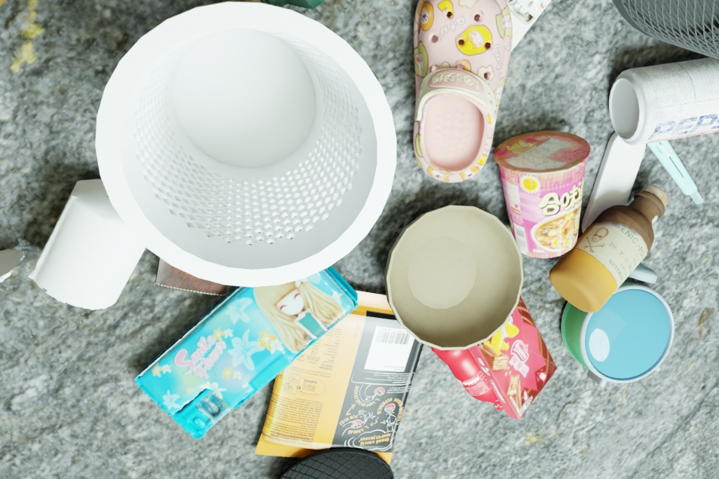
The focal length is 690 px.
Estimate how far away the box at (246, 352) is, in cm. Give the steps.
Edge pixels: (166, 411), (333, 267)
Physical size ≈ 22.4 cm
Size in the image = √((333 − 166)² + (411 − 267)²) = 221 px
Distance = focal length × physical size ÷ size in the image = 690 × 22.4 ÷ 221 = 69.9 cm
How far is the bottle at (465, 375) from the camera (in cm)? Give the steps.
Edge pixels: (431, 348), (500, 408)
Physical size ≈ 10.8 cm
Size in the image = √((500 − 431)² + (408 − 348)²) = 91 px
Distance = focal length × physical size ÷ size in the image = 690 × 10.8 ÷ 91 = 81.9 cm
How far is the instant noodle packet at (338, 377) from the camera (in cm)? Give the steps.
Edge pixels: (366, 291), (321, 449)
Physical size ≈ 18.4 cm
Size in the image = √((366 − 321)² + (449 − 291)²) = 164 px
Distance = focal length × physical size ÷ size in the image = 690 × 18.4 ÷ 164 = 77.4 cm
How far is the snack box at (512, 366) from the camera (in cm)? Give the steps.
Edge pixels: (522, 300), (516, 418)
Physical size ≈ 14.0 cm
Size in the image = √((522 − 516)² + (418 − 300)²) = 118 px
Distance = focal length × physical size ÷ size in the image = 690 × 14.0 ÷ 118 = 81.9 cm
